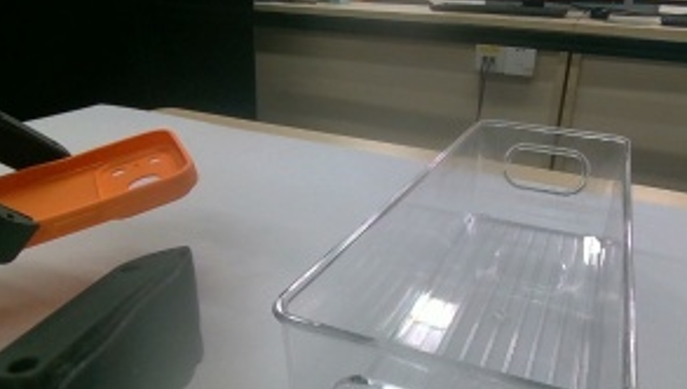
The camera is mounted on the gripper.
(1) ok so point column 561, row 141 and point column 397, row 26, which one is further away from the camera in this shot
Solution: point column 397, row 26
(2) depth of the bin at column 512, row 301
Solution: 27 centimeters
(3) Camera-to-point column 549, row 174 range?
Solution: 51 centimeters
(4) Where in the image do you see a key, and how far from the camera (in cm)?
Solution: not in frame
